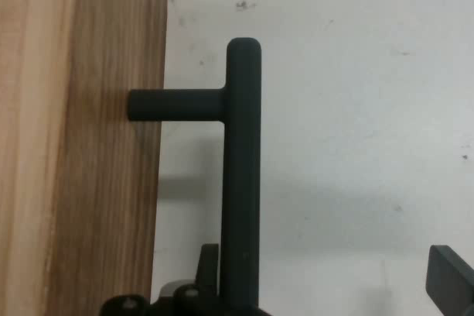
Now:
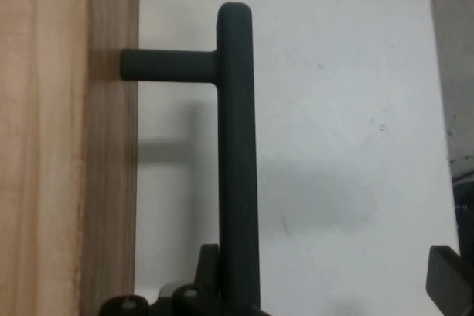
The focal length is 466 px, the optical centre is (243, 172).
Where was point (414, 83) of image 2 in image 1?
out of view
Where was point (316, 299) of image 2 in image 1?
out of view
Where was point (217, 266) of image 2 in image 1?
moved
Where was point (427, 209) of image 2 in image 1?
out of view
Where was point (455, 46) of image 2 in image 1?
out of view
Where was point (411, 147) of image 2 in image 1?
out of view
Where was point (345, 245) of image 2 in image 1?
out of view
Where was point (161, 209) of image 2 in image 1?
out of view
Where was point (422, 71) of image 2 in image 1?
out of view
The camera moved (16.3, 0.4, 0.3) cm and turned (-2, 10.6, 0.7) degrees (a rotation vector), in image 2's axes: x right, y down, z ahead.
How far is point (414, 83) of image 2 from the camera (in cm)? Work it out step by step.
In image 1: out of view, so can't triangulate
Depth by eye ≈ 28.2 cm
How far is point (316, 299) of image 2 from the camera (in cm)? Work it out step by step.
In image 1: out of view, so can't triangulate
Depth by eye ≈ 25.4 cm
